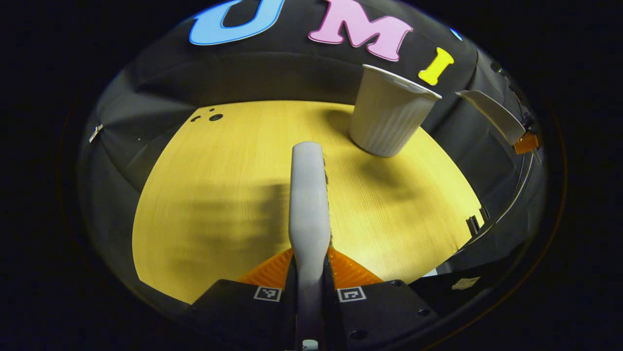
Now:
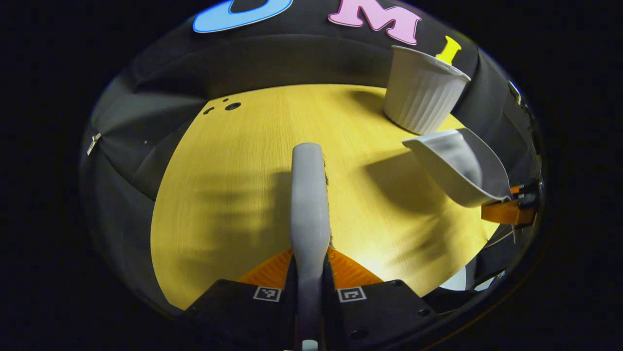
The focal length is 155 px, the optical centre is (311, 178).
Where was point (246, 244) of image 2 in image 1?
[203, 236]
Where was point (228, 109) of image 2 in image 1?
[211, 119]
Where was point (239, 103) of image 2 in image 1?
[222, 115]
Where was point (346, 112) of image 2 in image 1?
[311, 131]
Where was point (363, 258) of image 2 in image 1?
hidden
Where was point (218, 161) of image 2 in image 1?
[194, 168]
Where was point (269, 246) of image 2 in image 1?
[218, 240]
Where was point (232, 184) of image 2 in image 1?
[200, 189]
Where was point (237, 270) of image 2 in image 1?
[194, 254]
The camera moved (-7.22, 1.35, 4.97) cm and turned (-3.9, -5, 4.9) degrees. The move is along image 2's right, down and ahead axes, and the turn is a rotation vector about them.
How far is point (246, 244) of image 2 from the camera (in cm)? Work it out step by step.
Match in image 1: (203, 236)
Lens distortion: too large to triangulate
Depth by eye ≈ 18.0 cm
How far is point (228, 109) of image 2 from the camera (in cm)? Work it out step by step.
Match in image 1: (211, 119)
Lens distortion: too large to triangulate
Depth by eye ≈ 39.9 cm
